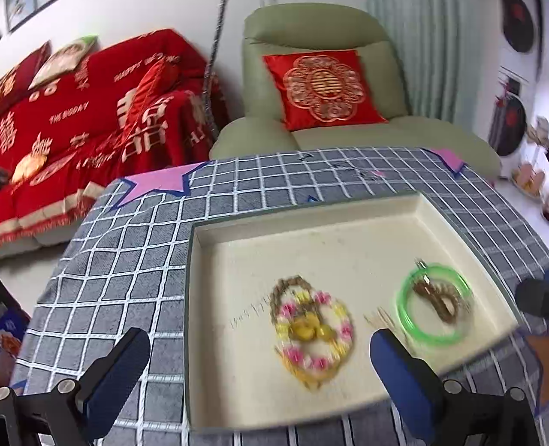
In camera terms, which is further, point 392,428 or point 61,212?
point 61,212

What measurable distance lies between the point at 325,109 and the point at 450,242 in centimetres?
78.6

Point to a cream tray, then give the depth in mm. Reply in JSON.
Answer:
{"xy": [300, 217], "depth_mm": 294}

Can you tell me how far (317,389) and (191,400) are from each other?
9.0 cm

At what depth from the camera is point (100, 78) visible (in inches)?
42.41

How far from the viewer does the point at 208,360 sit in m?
0.18

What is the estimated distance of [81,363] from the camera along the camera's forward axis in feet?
0.57

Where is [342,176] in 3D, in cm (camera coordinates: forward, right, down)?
(40.0, 10.7, -7.3)

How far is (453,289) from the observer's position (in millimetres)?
202

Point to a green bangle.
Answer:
(435, 306)

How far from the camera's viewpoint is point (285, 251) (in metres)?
0.28

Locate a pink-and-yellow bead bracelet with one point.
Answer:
(315, 332)

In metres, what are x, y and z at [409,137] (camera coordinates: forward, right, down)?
(0.806, 0.469, -0.310)

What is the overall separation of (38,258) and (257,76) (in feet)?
4.87

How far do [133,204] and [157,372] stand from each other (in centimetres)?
28.8

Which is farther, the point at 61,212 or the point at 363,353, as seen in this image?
the point at 61,212

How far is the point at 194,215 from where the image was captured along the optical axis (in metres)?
0.34

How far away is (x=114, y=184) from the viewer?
0.45 meters

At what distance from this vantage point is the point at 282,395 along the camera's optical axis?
161mm

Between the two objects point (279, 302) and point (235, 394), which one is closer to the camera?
point (235, 394)
